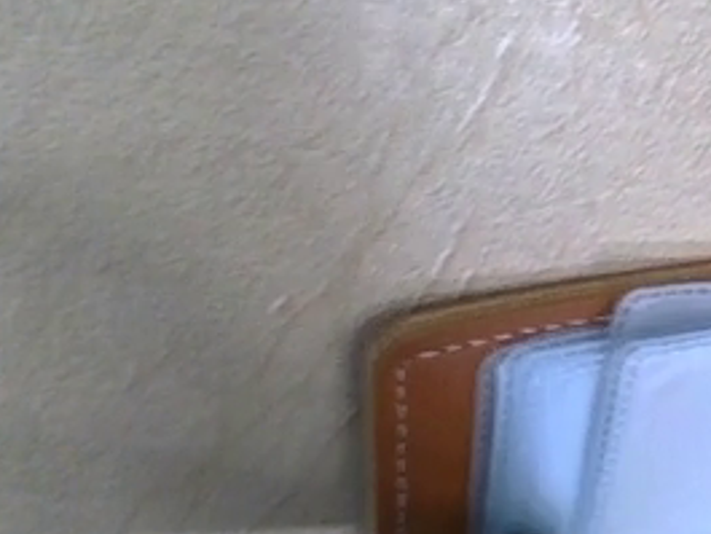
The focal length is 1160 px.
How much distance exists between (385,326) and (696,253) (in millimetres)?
37

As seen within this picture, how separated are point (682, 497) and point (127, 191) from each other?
0.261ft

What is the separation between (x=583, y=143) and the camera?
0.118m

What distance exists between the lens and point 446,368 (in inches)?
5.07

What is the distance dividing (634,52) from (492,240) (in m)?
0.025

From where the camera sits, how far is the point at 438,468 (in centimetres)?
13.7

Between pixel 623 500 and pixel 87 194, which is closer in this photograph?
pixel 87 194

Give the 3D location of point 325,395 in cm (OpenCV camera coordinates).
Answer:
(-0.3, 1.5, 13.2)

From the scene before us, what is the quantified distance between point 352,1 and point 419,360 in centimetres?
4.1

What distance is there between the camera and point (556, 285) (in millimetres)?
129

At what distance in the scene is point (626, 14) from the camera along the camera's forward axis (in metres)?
0.111

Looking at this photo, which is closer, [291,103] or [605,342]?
[291,103]

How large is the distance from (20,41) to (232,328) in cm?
3.5

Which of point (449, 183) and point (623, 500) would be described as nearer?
point (449, 183)

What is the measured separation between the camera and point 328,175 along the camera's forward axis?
11.5 centimetres

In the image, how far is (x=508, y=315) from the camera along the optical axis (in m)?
0.127

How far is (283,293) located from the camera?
0.122 m

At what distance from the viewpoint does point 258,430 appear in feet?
0.437

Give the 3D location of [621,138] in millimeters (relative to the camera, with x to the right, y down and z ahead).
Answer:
(28, -14, 119)

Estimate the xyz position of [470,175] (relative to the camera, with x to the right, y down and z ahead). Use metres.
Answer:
(0.012, -0.009, 0.118)
